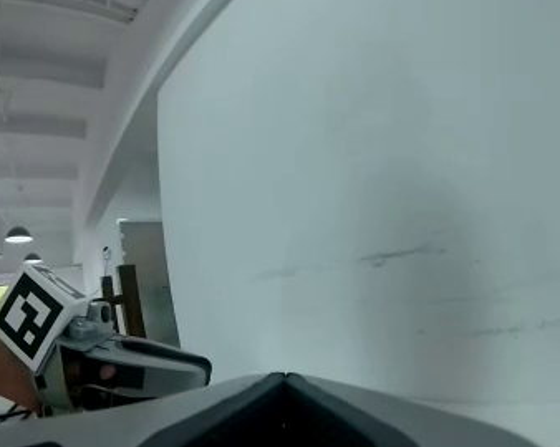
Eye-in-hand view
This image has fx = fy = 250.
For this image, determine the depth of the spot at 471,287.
Approx. 0.331 meters.
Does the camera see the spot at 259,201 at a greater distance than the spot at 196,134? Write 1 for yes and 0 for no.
0
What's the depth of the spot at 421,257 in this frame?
Approx. 0.390 meters.
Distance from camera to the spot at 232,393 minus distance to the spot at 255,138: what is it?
Approx. -0.601 meters.
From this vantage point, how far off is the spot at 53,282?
Approx. 0.176 meters.
